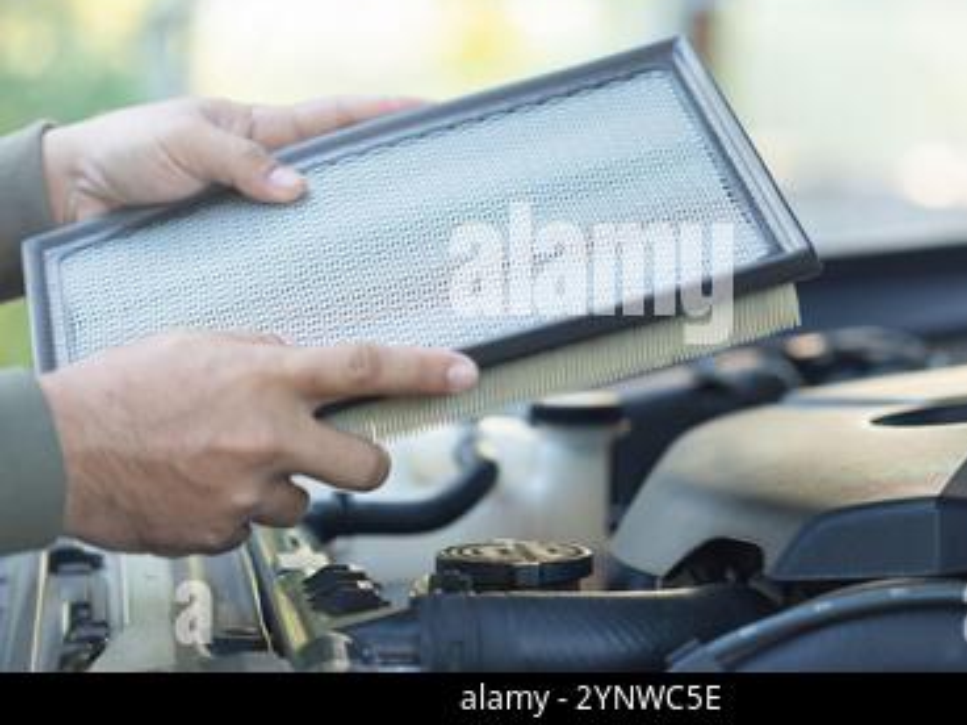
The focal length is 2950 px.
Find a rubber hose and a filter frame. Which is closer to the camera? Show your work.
Rubber hose: at (408, 510), depth: about 138.6 cm
Filter frame: at (474, 109), depth: about 119.5 cm
Depths: 119.5 < 138.6
Closer: filter frame
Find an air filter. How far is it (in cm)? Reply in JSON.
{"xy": [466, 245], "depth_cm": 113.9}
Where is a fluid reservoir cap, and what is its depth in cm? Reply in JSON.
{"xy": [518, 566], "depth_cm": 111.1}
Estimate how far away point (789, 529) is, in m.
1.133
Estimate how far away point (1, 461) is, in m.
1.047
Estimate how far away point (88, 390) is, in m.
1.062
